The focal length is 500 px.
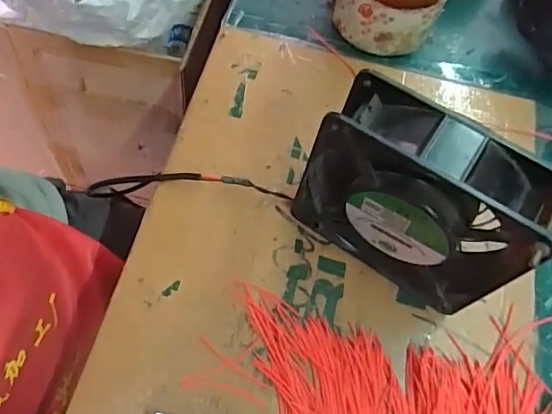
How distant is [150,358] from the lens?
0.302m

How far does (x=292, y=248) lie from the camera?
34.6 centimetres

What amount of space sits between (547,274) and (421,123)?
0.172 metres

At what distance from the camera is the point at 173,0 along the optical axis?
17.58 inches

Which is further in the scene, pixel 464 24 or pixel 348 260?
pixel 464 24

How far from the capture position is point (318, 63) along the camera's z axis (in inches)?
16.57

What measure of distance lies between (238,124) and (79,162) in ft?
1.361

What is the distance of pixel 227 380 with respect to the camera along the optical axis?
0.303 m

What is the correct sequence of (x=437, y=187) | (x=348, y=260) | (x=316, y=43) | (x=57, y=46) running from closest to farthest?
(x=437, y=187) → (x=348, y=260) → (x=316, y=43) → (x=57, y=46)

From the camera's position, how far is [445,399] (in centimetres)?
30.8

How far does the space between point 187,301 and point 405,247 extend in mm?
137

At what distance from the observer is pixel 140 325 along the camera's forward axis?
310 millimetres

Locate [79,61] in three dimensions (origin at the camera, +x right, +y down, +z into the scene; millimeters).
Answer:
(-217, -161, 521)

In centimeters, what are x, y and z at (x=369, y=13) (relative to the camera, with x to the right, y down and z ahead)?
(7.1, -15.3, 40.0)

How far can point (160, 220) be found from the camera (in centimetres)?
34.1

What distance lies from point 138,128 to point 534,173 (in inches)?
18.39

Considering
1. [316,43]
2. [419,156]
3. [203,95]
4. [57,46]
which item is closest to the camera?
[419,156]

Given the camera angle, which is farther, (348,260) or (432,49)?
(432,49)

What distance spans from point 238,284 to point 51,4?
30.0 cm

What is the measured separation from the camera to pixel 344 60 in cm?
42.6

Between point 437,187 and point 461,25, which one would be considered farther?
point 461,25

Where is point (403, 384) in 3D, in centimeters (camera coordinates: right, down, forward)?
(7.3, 10.5, 31.7)

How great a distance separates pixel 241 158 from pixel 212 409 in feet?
0.566
